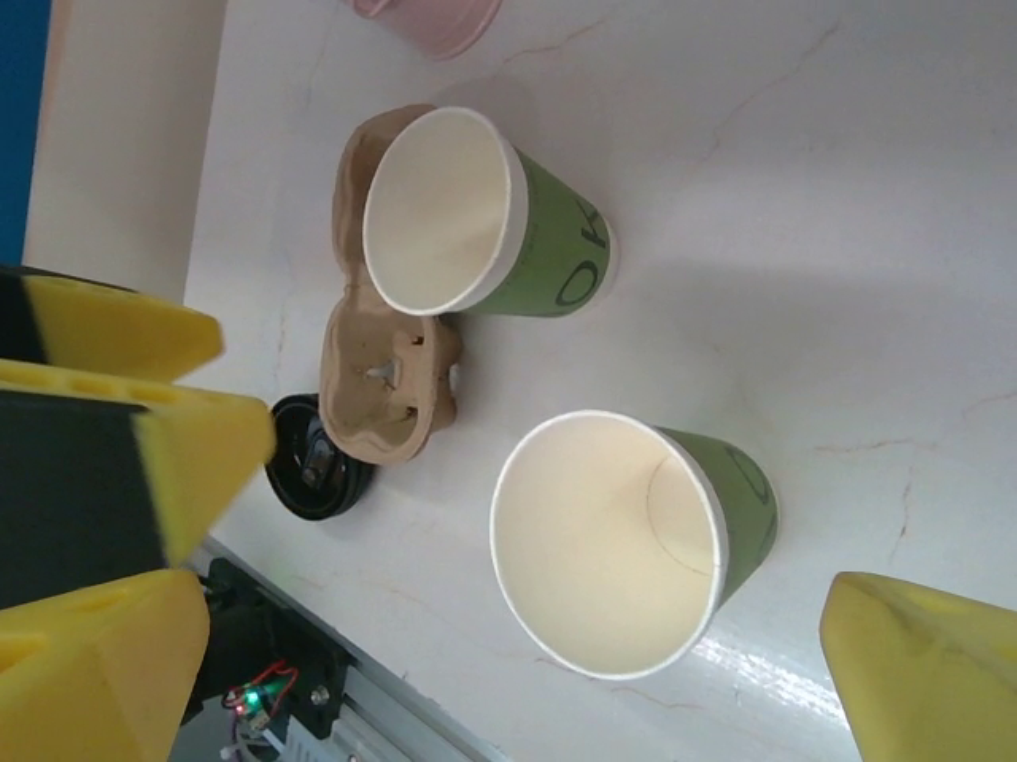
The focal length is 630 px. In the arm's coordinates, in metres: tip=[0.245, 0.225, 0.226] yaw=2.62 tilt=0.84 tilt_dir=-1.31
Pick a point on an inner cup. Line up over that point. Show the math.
Inner cup: at (436, 218)
Going straight down, the gripper lands at: (828, 499)
Offset right in the picture ≈ -0.159 m
Offset up in the picture ≈ 0.135 m
Picture right, in the arm's axes = (cos(yaw), sin(yaw)) = (cos(2.62), sin(2.62)) = (-0.867, 0.498)
Picture up, in the arm's axes = (-sin(yaw), cos(yaw)) = (-0.498, -0.867)
Move = offset right × picture right + offset up × picture up = -0.159 × (-0.867, 0.498) + 0.135 × (-0.498, -0.867) = (0.071, -0.196) m
New position = tip + move = (0.245, 0.225) + (0.071, -0.196) = (0.316, 0.029) m
Distance to move = √(0.071² + (-0.196)²) = 0.208 m
Lined up before the move (within 0.02 m)? 0.208 ≥ 0.02, so no
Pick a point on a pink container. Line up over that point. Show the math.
Pink container: at (442, 27)
Going straight down, the gripper lands at: (828, 499)
Offset right in the picture ≈ -0.203 m
Offset up in the picture ≈ 0.280 m
Picture right, in the arm's axes = (cos(yaw), sin(yaw)) = (cos(2.62), sin(2.62)) = (-0.867, 0.498)
Picture up, in the arm's axes = (-sin(yaw), cos(yaw)) = (-0.498, -0.867)
Move = offset right × picture right + offset up × picture up = -0.203 × (-0.867, 0.498) + 0.280 × (-0.498, -0.867) = (0.037, -0.344) m
New position = tip + move = (0.245, 0.225) + (0.037, -0.344) = (0.282, -0.119) m
Distance to move = √(0.037² + (-0.344)²) = 0.346 m
Lined up before the move (within 0.02 m)? 0.346 ≥ 0.02, so no
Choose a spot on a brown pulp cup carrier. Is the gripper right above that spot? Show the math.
Brown pulp cup carrier: at (386, 357)
Going straight down, the gripper lands at: (828, 499)
Offset right in the picture ≈ -0.266 m
Offset up in the picture ≈ 0.078 m
Picture right, in the arm's axes = (cos(yaw), sin(yaw)) = (cos(2.62), sin(2.62)) = (-0.867, 0.498)
Picture up, in the arm's axes = (-sin(yaw), cos(yaw)) = (-0.498, -0.867)
Move = offset right × picture right + offset up × picture up = -0.266 × (-0.867, 0.498) + 0.078 × (-0.498, -0.867) = (0.192, -0.200) m
New position = tip + move = (0.245, 0.225) + (0.192, -0.200) = (0.437, 0.025) m
Distance to move = √(0.192² + (-0.200)²) = 0.277 m
Lined up (within 0.02 m)? 0.277 ≥ 0.02, so no
